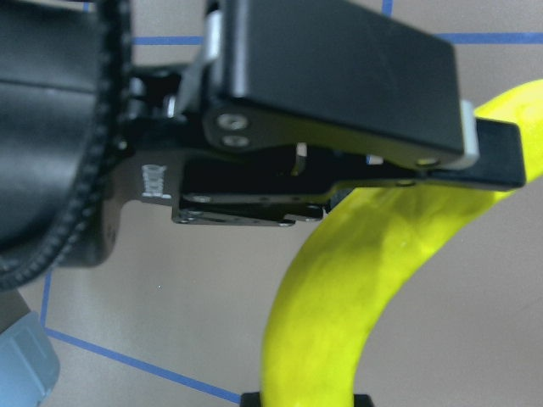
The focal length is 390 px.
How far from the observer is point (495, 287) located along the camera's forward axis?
0.35 m

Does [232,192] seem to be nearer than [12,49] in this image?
No

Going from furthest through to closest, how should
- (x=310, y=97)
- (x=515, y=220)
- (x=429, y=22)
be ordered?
(x=429, y=22) > (x=515, y=220) > (x=310, y=97)

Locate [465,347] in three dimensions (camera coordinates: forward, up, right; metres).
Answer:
(0.354, -0.132, 0.176)

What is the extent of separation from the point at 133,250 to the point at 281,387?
16.26 inches

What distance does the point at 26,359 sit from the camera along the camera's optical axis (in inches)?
8.65

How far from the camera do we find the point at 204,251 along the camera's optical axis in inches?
17.88

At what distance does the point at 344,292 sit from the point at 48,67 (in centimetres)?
9.4

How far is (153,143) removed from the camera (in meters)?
0.09

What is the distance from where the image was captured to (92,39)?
0.280 feet

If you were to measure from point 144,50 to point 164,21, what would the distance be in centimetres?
4.3

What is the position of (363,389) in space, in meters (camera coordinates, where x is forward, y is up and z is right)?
(0.384, -0.184, 0.090)

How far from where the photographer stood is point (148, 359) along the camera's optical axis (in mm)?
476

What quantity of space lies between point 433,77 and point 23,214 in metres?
0.09

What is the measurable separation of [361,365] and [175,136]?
36.3cm

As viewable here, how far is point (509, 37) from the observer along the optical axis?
0.35 meters

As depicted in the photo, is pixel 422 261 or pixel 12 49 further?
pixel 422 261

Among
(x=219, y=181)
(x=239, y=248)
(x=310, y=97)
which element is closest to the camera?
(x=310, y=97)

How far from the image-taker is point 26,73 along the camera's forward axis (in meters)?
0.08

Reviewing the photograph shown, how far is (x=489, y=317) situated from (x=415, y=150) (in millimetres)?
335

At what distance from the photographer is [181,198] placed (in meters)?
0.13

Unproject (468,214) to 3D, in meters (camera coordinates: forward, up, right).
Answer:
(0.116, -0.004, 0.058)

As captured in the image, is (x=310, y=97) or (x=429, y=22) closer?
(x=310, y=97)
